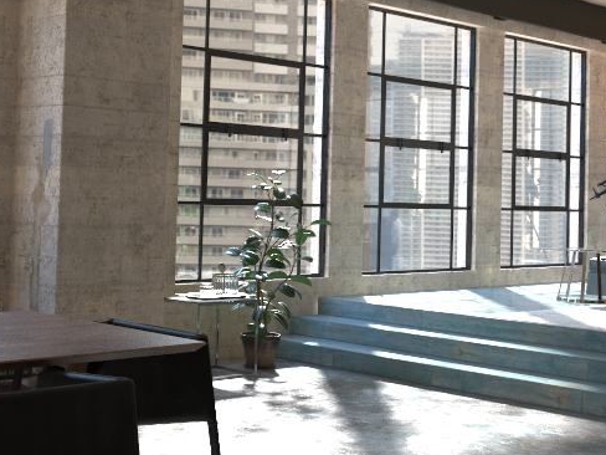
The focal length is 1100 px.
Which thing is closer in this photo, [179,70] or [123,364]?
[123,364]

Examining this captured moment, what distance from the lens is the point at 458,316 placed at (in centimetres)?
883

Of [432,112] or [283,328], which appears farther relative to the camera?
[432,112]

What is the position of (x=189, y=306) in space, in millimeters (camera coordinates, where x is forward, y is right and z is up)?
(8783, -905, -624)

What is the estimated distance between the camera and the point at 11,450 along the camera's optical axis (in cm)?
328

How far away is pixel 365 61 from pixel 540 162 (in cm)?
324

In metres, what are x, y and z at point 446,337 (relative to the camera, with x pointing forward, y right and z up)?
(8.54, 1.09, -0.83)

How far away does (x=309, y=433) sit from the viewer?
21.0ft

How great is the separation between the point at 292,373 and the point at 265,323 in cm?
46

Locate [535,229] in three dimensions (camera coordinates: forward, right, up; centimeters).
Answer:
(1252, 260, -1)

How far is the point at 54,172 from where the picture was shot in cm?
722

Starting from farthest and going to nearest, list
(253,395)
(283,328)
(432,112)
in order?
(432,112) > (283,328) > (253,395)

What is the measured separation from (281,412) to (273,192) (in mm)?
2174

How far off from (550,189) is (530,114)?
930mm

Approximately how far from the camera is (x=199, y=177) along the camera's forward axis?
350 inches

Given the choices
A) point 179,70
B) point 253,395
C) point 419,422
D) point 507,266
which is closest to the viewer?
point 419,422

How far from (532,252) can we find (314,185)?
11.9 ft

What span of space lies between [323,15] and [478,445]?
4.84 meters

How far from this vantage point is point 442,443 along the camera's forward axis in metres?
6.28

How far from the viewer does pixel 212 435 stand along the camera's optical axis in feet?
16.0

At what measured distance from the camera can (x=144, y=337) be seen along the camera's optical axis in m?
4.50

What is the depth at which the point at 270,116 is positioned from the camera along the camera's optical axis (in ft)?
31.0

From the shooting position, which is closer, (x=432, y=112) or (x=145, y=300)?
(x=145, y=300)
